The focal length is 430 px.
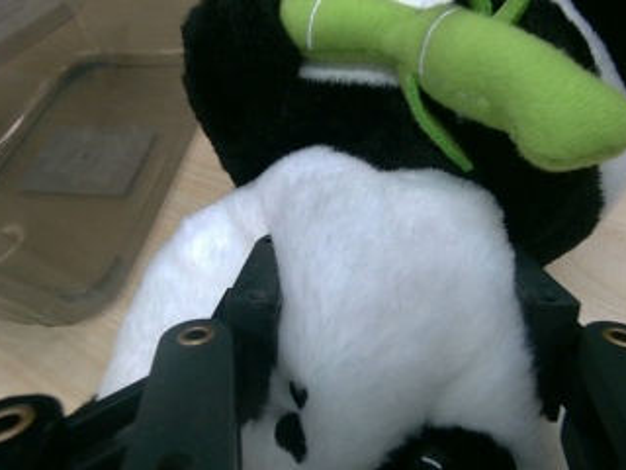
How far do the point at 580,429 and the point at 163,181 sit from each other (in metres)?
0.224

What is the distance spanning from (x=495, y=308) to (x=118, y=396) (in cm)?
6.3

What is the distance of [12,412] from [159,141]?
220mm

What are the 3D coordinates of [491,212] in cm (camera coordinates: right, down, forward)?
(3.7, -0.5, 8.5)

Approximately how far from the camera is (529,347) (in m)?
0.071

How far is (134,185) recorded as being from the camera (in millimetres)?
242

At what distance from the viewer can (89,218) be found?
0.234 meters

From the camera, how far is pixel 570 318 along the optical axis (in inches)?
2.70

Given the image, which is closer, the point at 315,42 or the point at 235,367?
the point at 235,367

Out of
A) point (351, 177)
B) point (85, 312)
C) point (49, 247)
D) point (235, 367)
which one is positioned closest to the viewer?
point (235, 367)

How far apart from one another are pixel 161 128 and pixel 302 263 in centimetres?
21.4

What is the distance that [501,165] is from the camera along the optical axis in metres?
0.084

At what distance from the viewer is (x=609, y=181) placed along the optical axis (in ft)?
0.287

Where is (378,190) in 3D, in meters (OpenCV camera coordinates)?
(0.013, -0.009, 0.083)

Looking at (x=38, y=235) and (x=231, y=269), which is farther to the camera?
(x=38, y=235)

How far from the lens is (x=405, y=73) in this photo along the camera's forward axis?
0.078 meters

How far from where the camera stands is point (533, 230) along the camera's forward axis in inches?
3.66
